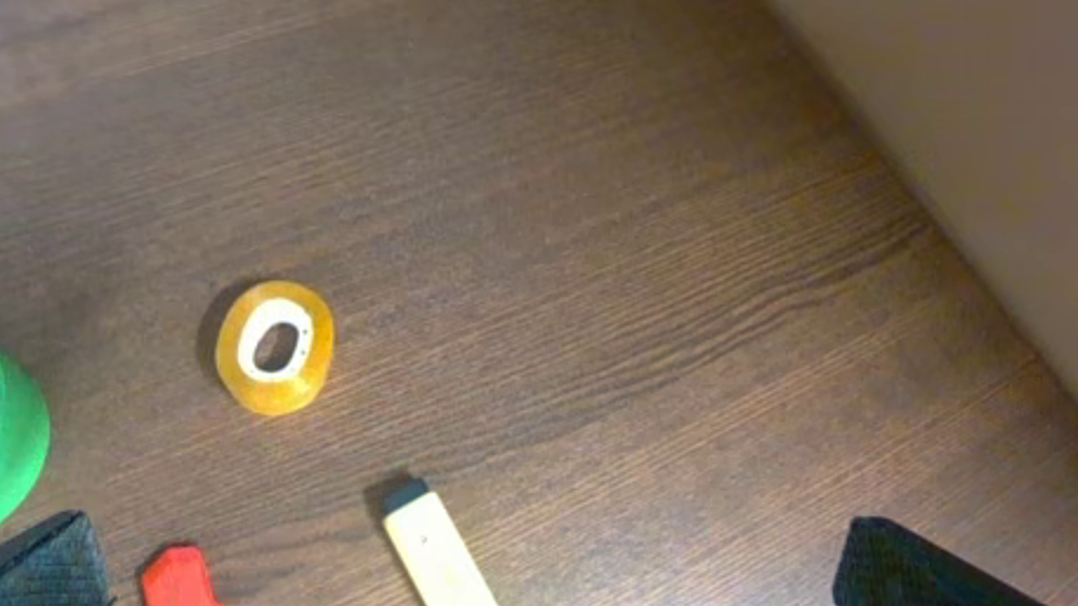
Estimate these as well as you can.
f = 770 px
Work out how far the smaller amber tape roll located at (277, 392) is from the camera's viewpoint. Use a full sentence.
Along the camera's viewing axis, the smaller amber tape roll located at (277, 392) is 33.6 cm out.
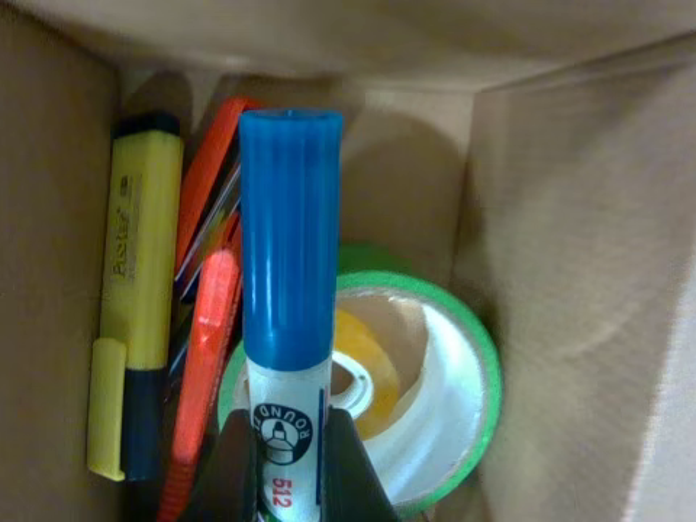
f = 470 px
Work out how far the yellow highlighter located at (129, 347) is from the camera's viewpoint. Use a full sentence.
Along the camera's viewing axis, the yellow highlighter located at (129, 347) is 14.5 cm out.
